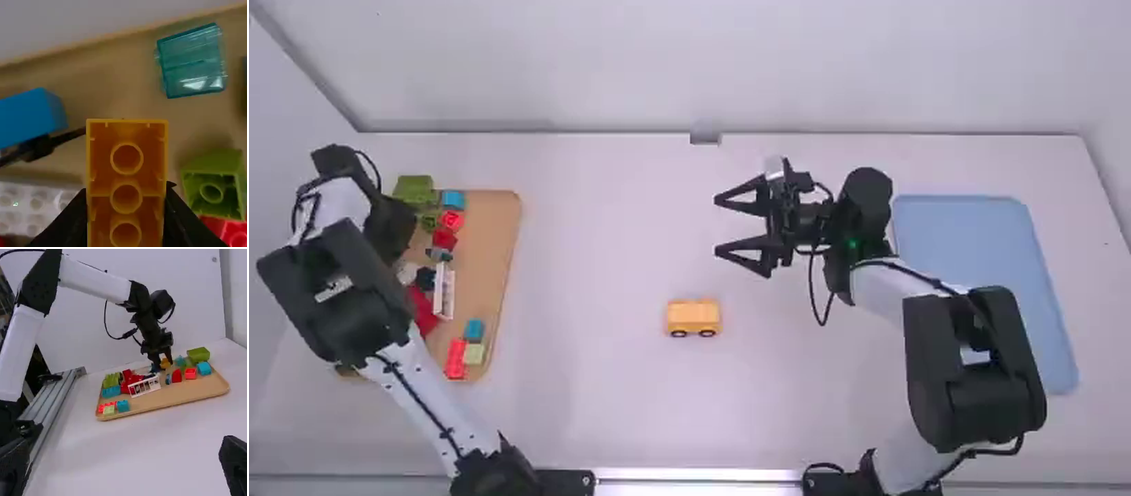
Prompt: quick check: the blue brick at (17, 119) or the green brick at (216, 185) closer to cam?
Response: The blue brick

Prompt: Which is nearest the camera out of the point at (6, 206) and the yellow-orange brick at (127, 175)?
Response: The yellow-orange brick at (127, 175)

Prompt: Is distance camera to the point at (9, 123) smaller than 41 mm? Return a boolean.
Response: False

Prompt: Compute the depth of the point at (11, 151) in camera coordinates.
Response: Approx. 105 mm

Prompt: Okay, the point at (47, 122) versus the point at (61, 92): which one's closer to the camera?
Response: The point at (47, 122)

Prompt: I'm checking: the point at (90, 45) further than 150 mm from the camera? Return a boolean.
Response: False

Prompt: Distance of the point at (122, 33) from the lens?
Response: Approx. 110 mm

